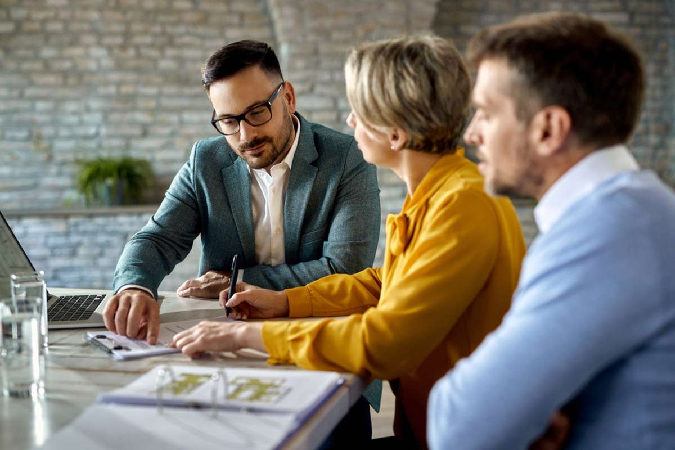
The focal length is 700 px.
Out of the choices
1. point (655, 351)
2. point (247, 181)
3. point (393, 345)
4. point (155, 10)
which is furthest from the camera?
point (155, 10)

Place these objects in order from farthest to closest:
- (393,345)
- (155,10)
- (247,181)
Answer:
(155,10)
(247,181)
(393,345)

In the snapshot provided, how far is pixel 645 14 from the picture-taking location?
17.9ft

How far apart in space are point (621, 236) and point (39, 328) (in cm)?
98

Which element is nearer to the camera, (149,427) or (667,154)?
(149,427)

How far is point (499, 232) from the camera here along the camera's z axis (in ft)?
4.23

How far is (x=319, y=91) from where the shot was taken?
16.3 ft

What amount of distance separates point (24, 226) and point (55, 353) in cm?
409

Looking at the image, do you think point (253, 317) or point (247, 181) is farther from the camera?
point (247, 181)

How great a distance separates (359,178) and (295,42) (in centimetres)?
306

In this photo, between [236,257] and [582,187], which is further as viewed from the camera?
[236,257]

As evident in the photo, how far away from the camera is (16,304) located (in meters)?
1.28

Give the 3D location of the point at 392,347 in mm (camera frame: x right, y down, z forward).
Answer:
(95, 212, 1222)

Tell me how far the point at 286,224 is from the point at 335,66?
3.08 m

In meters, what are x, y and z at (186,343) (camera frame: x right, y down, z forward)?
(-0.29, 0.23, 1.35)

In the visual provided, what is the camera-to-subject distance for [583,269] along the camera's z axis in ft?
2.80

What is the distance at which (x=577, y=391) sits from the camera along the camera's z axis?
892 millimetres

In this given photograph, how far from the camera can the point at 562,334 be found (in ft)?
2.76

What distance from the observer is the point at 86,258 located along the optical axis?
516 centimetres

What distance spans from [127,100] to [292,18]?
1531mm

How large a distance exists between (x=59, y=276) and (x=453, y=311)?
4.59m

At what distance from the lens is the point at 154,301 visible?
1588 millimetres

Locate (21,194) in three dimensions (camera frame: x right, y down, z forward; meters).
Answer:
(-2.48, -0.24, 5.52)
